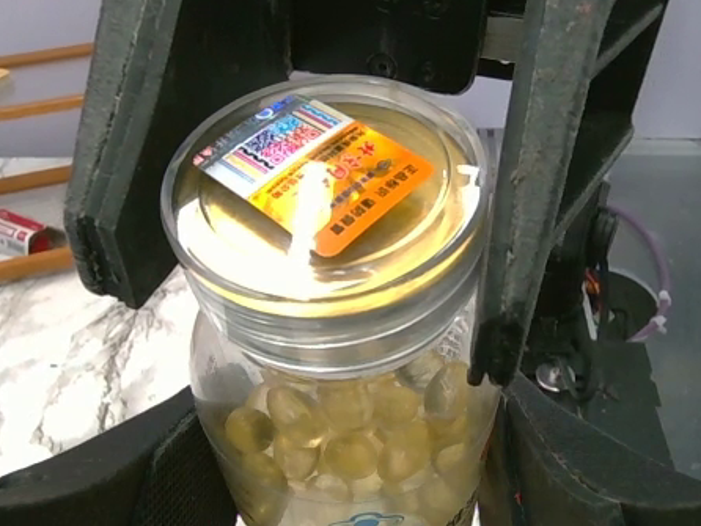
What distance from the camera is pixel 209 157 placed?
3.02 inches

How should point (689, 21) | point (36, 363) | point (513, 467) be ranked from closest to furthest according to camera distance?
point (513, 467)
point (36, 363)
point (689, 21)

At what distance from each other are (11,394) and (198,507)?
0.497 meters

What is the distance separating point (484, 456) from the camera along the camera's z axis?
0.111 metres

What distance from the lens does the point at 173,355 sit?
0.538 metres

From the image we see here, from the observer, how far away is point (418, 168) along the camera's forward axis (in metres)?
0.074

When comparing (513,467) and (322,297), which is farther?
(513,467)

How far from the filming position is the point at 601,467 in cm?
7.5

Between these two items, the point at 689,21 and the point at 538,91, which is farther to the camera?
the point at 689,21

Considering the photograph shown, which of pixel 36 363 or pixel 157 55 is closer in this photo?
pixel 157 55

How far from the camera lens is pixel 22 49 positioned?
0.770 m

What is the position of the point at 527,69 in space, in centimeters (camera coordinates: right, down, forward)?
(1.9, -2.1, 6.7)

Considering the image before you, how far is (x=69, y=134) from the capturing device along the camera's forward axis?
2.699ft

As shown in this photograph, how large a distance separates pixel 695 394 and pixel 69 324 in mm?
541

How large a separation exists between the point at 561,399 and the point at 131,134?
1.466 ft

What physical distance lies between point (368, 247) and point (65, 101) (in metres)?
0.598

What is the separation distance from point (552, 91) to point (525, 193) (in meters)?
0.012

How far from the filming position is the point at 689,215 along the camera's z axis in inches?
24.61

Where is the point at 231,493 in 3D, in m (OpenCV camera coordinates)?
(-0.021, 0.041, 0.108)

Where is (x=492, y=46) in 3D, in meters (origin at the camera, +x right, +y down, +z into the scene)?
(0.030, -0.046, 0.131)

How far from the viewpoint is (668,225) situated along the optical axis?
0.616 meters

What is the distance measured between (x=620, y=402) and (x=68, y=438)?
0.425 metres

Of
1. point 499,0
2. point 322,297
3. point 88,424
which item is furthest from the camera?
point 88,424
